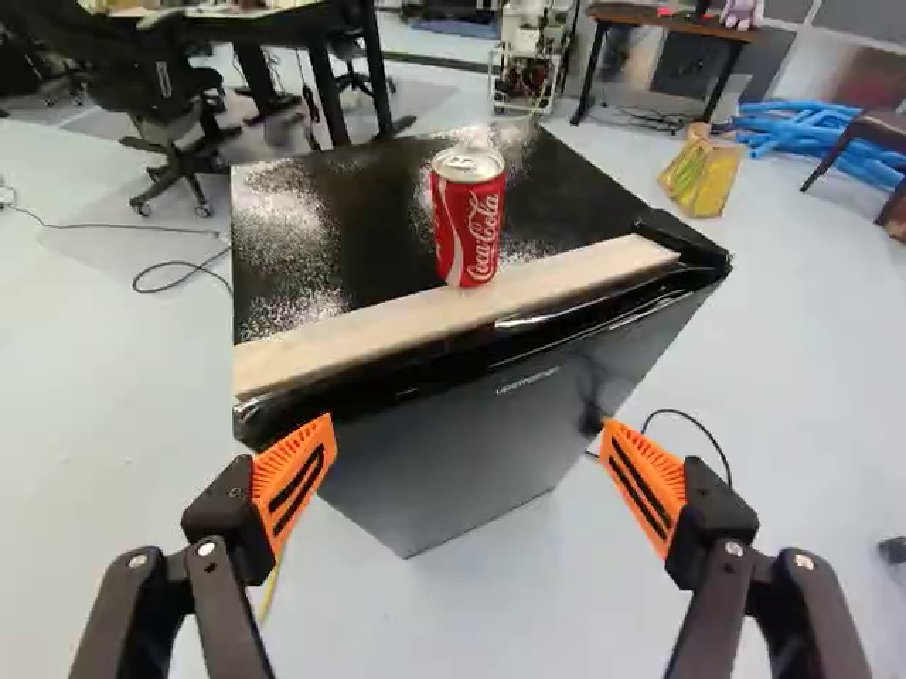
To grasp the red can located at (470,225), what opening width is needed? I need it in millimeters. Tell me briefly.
Edge to edge, the red can located at (470,225) spans 56 mm.

